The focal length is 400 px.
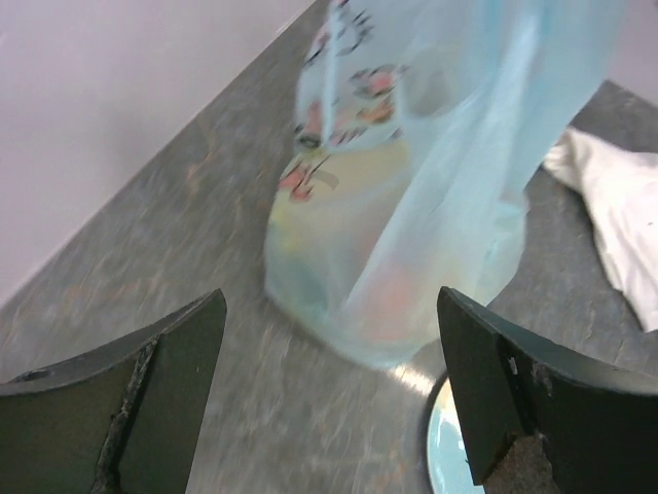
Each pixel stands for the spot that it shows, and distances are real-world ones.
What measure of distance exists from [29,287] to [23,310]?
23mm

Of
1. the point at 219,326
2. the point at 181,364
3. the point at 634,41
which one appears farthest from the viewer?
the point at 634,41

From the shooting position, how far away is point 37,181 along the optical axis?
351mm

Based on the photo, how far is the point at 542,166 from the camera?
52.6cm

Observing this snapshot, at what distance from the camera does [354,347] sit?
372 mm

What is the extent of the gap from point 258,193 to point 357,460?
296 mm

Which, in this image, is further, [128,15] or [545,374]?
[128,15]

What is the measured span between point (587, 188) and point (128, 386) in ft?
1.787

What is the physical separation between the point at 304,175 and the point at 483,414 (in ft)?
0.956

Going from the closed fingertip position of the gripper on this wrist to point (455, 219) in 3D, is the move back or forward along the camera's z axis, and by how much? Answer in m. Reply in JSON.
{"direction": "forward", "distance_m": 0.104}

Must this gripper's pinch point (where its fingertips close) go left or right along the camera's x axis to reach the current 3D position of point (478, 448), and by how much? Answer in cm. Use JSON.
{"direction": "right", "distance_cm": 4.0}

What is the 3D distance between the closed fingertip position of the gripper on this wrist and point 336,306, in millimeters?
182

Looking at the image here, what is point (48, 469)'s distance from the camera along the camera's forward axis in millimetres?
60

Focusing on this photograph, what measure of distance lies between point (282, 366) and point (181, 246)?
166 mm

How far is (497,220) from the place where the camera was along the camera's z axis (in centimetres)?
29.4

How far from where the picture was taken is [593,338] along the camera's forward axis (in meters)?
0.450

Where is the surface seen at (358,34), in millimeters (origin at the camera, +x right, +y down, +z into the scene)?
(17, -151, 282)

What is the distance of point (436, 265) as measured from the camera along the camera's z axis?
0.918 feet

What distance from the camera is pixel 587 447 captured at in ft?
0.203

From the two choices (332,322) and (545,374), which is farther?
(332,322)

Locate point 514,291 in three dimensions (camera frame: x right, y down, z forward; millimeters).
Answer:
(205, 50, 458)

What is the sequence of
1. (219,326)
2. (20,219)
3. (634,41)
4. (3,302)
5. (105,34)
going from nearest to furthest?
(219,326), (105,34), (20,219), (3,302), (634,41)

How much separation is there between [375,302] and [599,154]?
0.370 m

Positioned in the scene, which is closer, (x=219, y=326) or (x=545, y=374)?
(x=545, y=374)

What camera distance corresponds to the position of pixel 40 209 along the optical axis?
37.0 cm

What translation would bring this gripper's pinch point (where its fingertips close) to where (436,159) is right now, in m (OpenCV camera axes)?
(0.060, -0.070, 0.082)

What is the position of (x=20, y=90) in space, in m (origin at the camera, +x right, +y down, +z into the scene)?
(-0.233, -0.117, 0.295)
